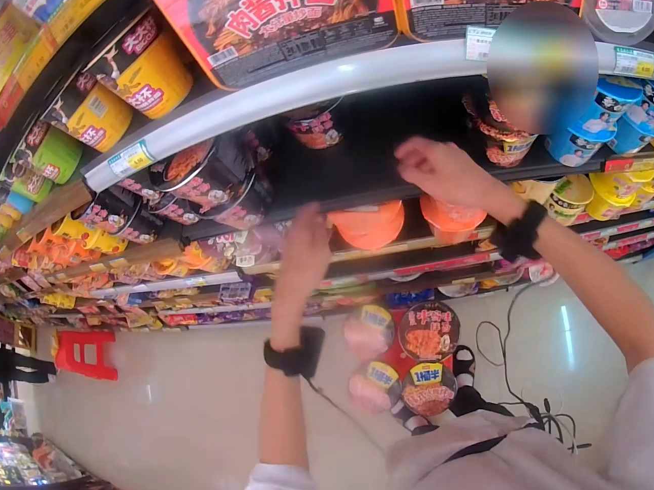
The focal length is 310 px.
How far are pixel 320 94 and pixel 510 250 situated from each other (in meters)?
0.269

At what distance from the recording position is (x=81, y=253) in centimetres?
69.2

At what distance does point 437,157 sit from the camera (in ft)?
1.133

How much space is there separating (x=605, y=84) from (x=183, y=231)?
32.10 inches

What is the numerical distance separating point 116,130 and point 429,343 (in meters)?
0.745

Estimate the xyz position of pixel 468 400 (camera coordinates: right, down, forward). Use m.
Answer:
(0.562, 0.646, 1.068)

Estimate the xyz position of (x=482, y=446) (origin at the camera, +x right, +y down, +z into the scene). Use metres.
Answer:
(0.251, 0.346, 0.397)

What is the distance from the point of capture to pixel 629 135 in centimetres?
33.3

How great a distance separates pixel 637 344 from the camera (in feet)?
0.623

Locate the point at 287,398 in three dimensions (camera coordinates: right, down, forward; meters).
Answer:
(-0.053, 0.186, 0.345)

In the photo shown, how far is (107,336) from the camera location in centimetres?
195.0

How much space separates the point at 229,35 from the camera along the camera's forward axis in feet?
0.763

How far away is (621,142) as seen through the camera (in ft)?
1.196

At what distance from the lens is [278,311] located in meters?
0.354

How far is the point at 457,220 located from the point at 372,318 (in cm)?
36.7

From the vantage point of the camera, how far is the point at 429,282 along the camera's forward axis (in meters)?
1.133
